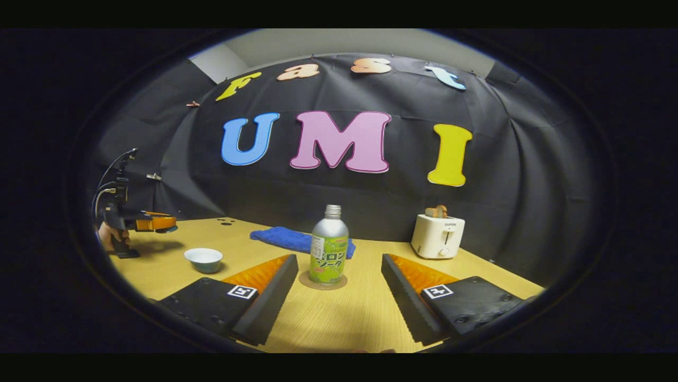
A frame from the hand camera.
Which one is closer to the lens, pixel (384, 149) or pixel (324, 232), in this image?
pixel (324, 232)

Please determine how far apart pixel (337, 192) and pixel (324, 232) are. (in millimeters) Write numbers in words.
three hundred sixty-two millimetres

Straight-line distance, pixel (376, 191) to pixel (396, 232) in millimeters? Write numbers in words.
two hundred one millimetres

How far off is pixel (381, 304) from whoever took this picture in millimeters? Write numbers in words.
two hundred thirty millimetres

